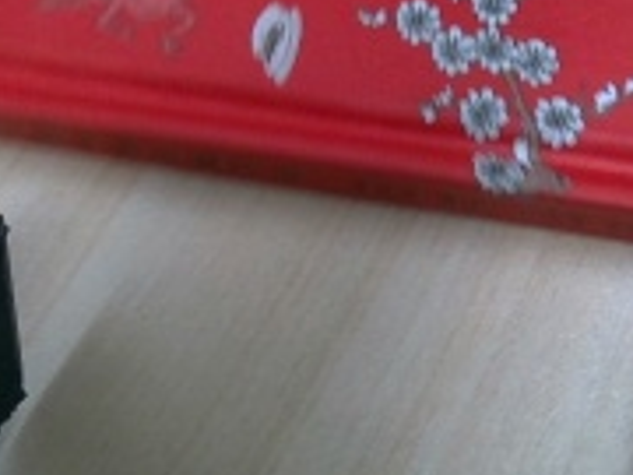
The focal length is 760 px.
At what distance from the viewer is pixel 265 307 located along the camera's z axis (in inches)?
4.12

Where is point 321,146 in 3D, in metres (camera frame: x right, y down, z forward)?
(0.001, -0.012, 0.095)

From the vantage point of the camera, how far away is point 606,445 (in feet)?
0.320

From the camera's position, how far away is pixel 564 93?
0.096m

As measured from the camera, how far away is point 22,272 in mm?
107

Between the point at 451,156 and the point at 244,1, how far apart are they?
1.36 inches

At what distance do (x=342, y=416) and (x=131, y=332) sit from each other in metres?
0.030

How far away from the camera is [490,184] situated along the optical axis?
0.093m

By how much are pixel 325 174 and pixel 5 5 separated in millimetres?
49

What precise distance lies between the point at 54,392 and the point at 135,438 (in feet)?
0.041

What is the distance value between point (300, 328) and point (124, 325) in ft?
0.078

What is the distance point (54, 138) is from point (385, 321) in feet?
0.180

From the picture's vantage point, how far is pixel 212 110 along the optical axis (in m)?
0.096

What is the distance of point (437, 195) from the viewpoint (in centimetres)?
10.6

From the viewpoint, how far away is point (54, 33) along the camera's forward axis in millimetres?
99

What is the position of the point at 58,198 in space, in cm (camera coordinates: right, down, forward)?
(-3.8, -0.6, 11.1)

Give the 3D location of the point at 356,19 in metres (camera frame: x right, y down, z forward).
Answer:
(0.005, -0.029, 0.099)

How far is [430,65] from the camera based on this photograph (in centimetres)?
9.7
